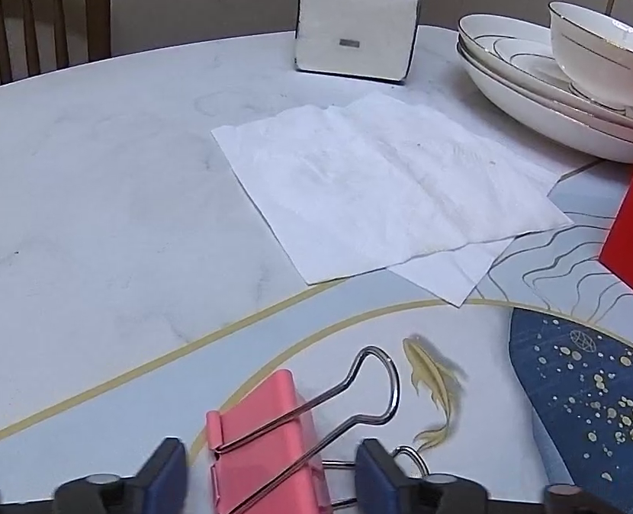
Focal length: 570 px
More than 400 mm between the camera and the spot at column 19, row 357?
Options: No | Yes
No
Now find how far the spot at column 134, row 382 is from the spot at column 96, row 286.
Options: 53 mm | 245 mm | 114 mm | 528 mm
53 mm
Find the distance between the spot at column 621, row 52 and the camera.
Options: 577 mm | 174 mm | 317 mm
317 mm
what is distance of the spot at column 94, row 400 to the camera
Options: 273 mm | 175 mm
175 mm
In terms of distance from the camera, does the spot at column 134, row 382 exceed the spot at column 322, row 82?
Options: Yes | No
No
